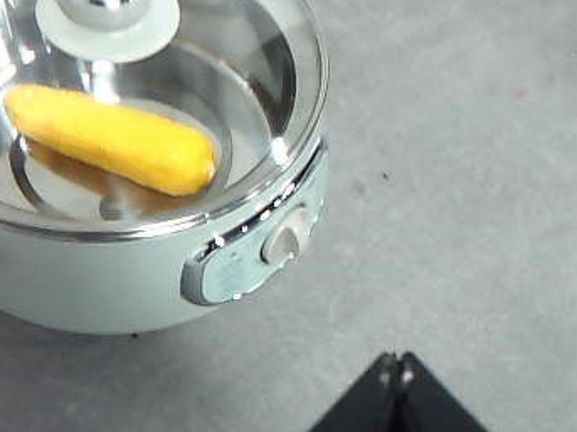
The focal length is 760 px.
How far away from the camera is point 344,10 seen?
67.0 centimetres

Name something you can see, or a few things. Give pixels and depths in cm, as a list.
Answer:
- corn (108, 138): 47.9 cm

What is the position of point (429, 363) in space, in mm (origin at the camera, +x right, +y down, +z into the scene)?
(95, 100, 506)

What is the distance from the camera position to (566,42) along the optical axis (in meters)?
0.674

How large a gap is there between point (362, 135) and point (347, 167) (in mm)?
34

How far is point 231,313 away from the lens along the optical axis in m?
0.518

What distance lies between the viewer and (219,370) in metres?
0.498

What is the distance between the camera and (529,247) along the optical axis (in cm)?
55.9

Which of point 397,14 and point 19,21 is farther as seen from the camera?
point 397,14

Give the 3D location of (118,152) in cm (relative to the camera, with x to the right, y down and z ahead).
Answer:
(-10.0, -3.8, 47.8)

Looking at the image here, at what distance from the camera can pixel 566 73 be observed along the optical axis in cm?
65.5

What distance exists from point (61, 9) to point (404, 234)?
10.91 inches

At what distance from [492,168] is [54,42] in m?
0.340

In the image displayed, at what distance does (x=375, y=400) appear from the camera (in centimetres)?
10.8

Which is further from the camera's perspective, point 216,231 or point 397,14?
point 397,14

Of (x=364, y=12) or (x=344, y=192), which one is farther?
(x=364, y=12)

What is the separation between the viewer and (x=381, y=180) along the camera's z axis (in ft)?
1.907

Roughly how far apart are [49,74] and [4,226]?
17.7 cm
